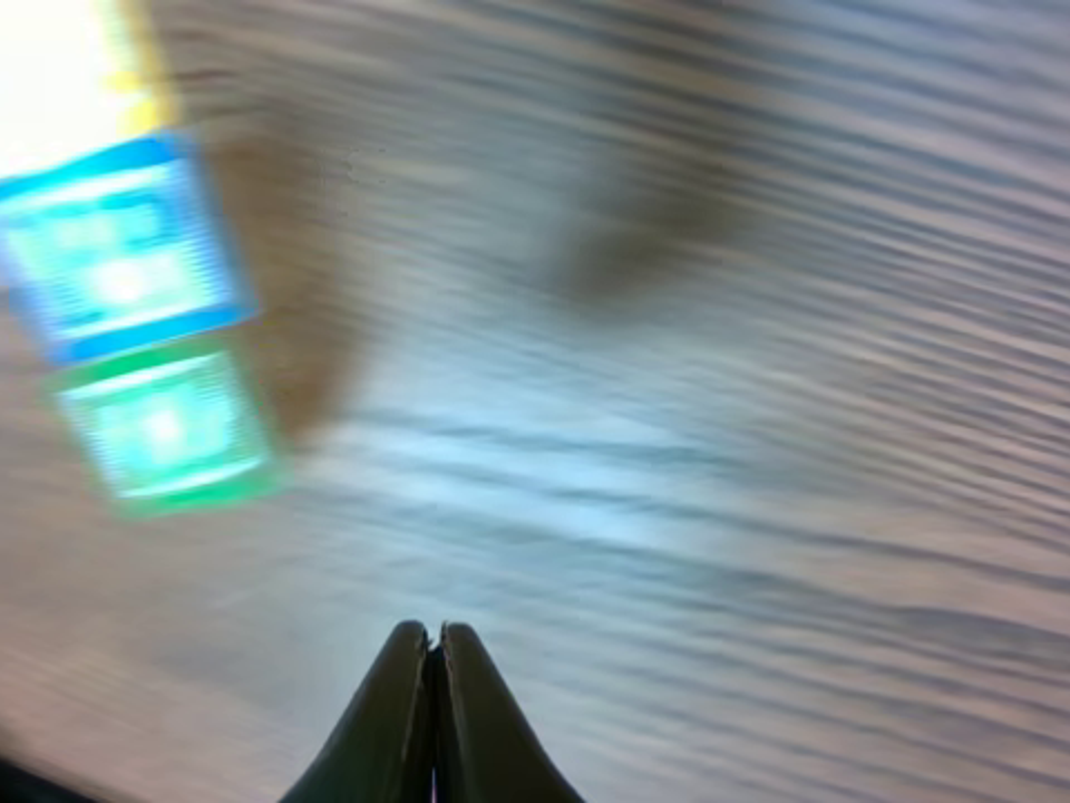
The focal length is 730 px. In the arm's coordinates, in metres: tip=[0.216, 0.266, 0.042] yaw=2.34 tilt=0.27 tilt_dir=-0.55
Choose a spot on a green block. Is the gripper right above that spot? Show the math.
Green block: at (161, 411)
Spot straight below the gripper: (499, 461)
Error right in the picture ~ -0.051 m
Error up in the picture ~ 0.018 m
Picture right, in the arm's axes = (cos(yaw), sin(yaw)) = (cos(2.34), sin(2.34)) = (-0.696, 0.718)
Picture up, in the arm's axes = (-sin(yaw), cos(yaw)) = (-0.718, -0.696)
Move = error right * picture right + error up * picture up = -0.051 * (-0.696, 0.718) + 0.018 * (-0.718, -0.696) = (0.023, -0.049) m
New position = tip + move = (0.216, 0.266) + (0.023, -0.049) = (0.239, 0.217) m
Distance to move = sqrt(0.023**2 + (-0.049)**2) = 0.054 m
Lined up (within 0.02 m)? 0.054 >= 0.02, so no
